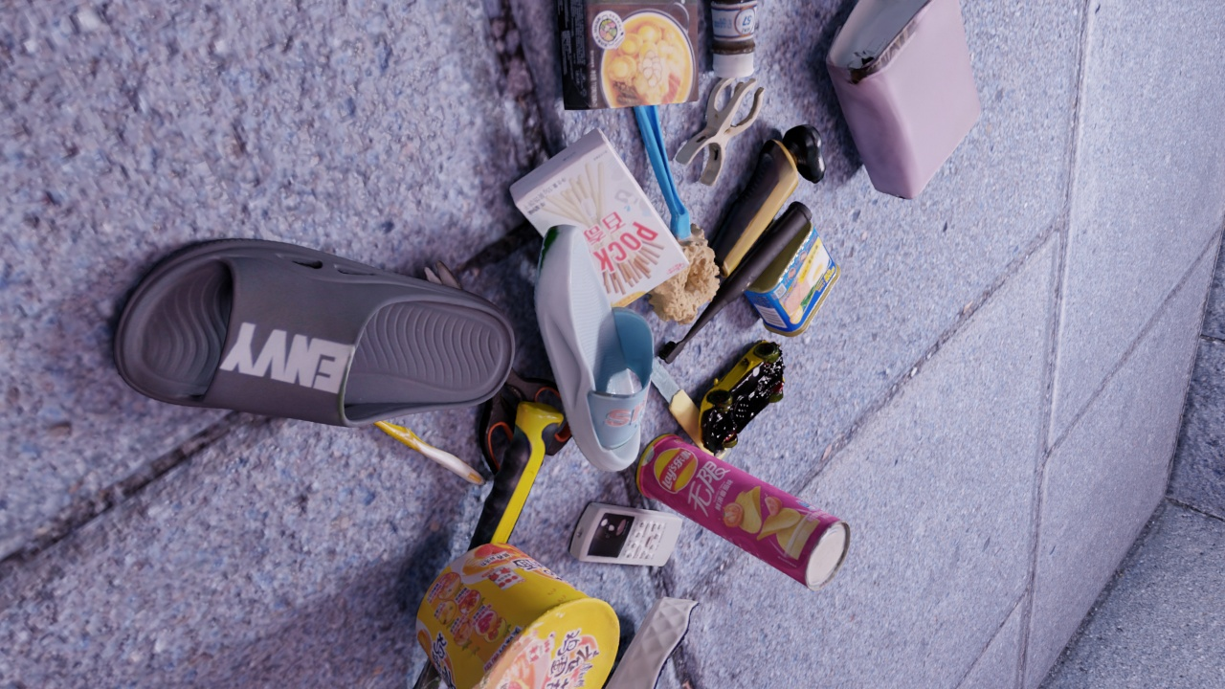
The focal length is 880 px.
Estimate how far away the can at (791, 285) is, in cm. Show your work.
Edges: (827, 250), (763, 323)
Actual size across the line of sight ~ 10.2 cm
Apparent size = sqrt((827 - 763)**2 + (323 - 250)**2) = 97 px
Depth = focal length * actual size / apparent size = 880 * 10.2 / 97 = 92.5 cm
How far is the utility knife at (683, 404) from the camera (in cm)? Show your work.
Edges: (650, 376), (709, 451)
Actual size across the line of sight ~ 9.9 cm
Apparent size = sqrt((709 - 650)**2 + (451 - 376)**2) = 95 px
Depth = focal length * actual size / apparent size = 880 * 9.9 / 95 = 91.7 cm
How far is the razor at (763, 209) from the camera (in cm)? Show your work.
Edges: (819, 134), (712, 247)
Actual size across the line of sight ~ 15.3 cm
Apparent size = sqrt((819 - 712)**2 + (247 - 134)**2) = 156 px
Depth = focal length * actual size / apparent size = 880 * 15.3 / 156 = 86.3 cm
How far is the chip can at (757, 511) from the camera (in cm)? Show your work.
Edges: (643, 451), (842, 563)
Actual size across the line of sight ~ 22.1 cm
Apparent size = sqrt((842 - 643)**2 + (563 - 451)**2) = 228 px
Depth = focal length * actual size / apparent size = 880 * 22.1 / 228 = 85.3 cm
